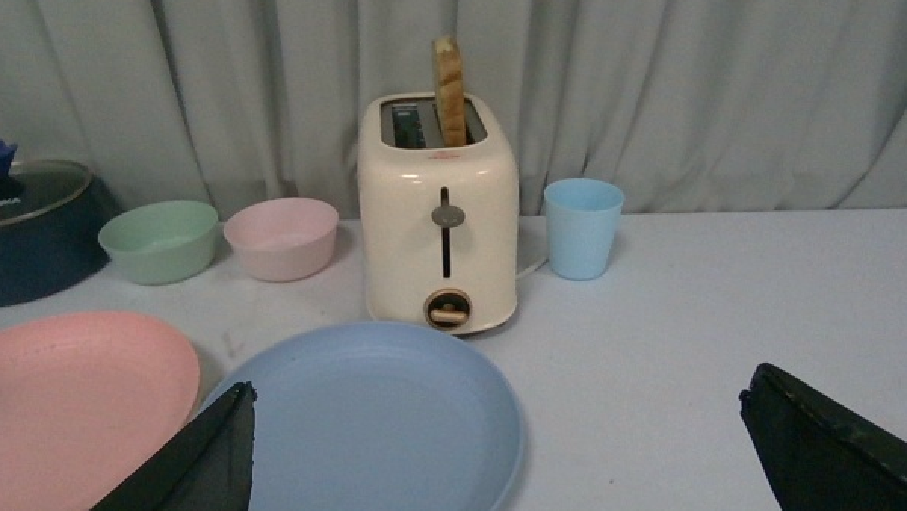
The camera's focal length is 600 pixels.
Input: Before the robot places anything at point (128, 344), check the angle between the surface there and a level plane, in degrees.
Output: 32
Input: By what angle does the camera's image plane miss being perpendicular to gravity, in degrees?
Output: 60
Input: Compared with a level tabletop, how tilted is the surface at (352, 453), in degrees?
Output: 1
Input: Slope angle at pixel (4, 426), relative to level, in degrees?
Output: 0
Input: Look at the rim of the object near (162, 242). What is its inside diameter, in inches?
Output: 4.6
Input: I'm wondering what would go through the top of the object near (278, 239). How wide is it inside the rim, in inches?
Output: 4.7
